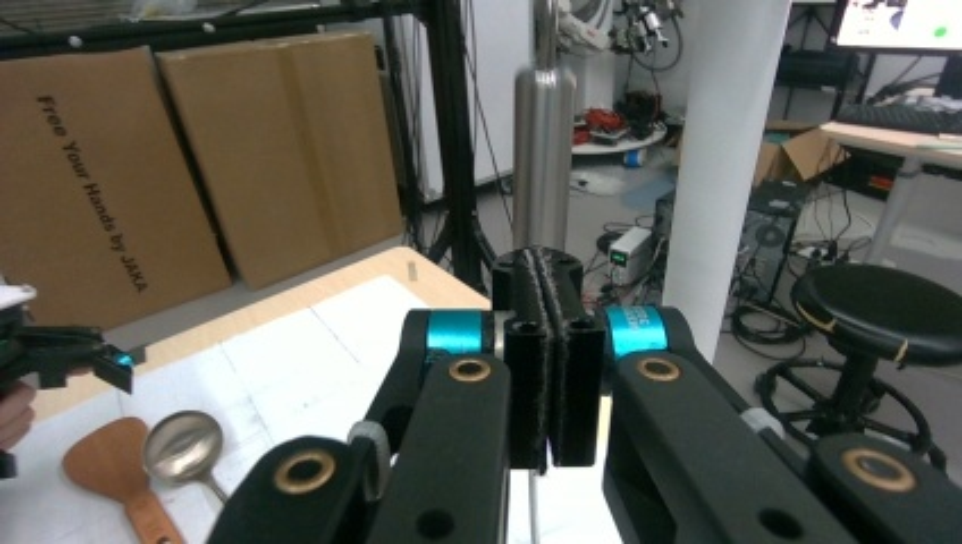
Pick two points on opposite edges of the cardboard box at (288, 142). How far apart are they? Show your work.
Real span ≈ 74.8 cm
Edges: (203, 174), (381, 108)
Span in the image = √((381 - 203)² + (174 - 108)²) = 190 px
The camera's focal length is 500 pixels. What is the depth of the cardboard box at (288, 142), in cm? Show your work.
Distance from the camera = focal length × real span / span in the image = 500 × 74.8 / 190 = 196.8 cm
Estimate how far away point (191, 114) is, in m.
1.685
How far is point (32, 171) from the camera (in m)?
1.540
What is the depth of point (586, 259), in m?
2.127
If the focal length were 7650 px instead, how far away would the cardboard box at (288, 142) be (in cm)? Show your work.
Distance from the camera = focal length × real span / span in the image = 7650 × 74.8 / 190 = 3011.7 cm
